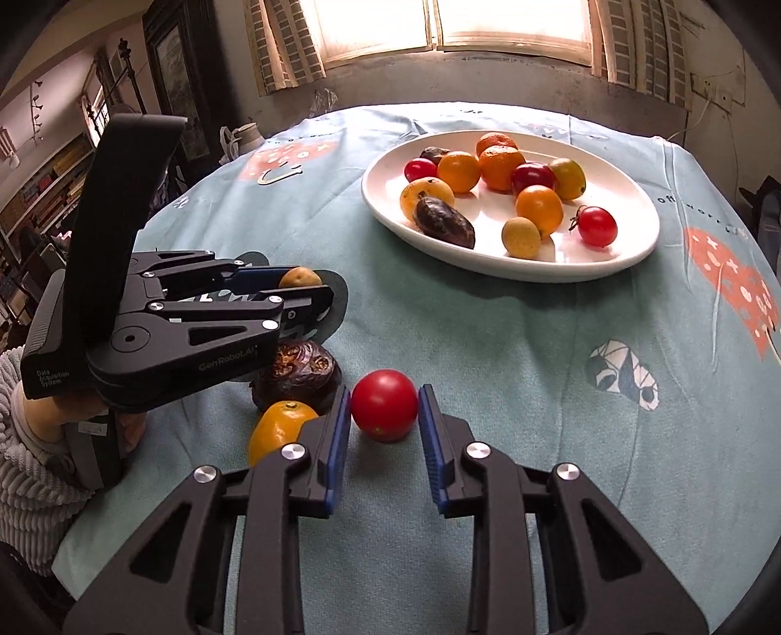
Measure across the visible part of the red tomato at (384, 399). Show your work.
True span ~ 3.2 cm
Endpoints: (384, 369), (384, 443)
Apparent span = 443 - 369 = 74 px
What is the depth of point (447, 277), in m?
0.186
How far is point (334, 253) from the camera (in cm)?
22.3
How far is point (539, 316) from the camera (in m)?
0.154
